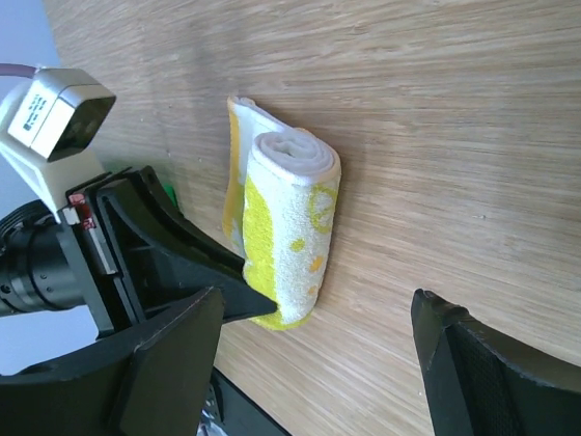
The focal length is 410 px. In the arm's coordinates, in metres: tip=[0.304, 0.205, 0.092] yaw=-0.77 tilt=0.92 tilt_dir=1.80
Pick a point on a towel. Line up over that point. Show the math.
Towel: at (281, 197)
Where the gripper would land: (439, 240)
Offset right in the picture: about -0.066 m
Offset up in the picture: about 0.016 m
Picture right, in the arm's axes = (cos(yaw), sin(yaw)) = (cos(-0.77), sin(-0.77)) = (0.718, -0.696)
Picture up, in the arm's axes = (-sin(yaw), cos(yaw)) = (0.696, 0.718)
Move = offset right * picture right + offset up * picture up = -0.066 * (0.718, -0.696) + 0.016 * (0.696, 0.718) = (-0.036, 0.057) m
Goal = tip + move = (0.304, 0.205) + (-0.036, 0.057) = (0.268, 0.262) m
Length of the move = sqrt((-0.036)^2 + 0.057^2) = 0.067 m
Lined up before the move (within 0.02 m)? 0.067 >= 0.02, so no
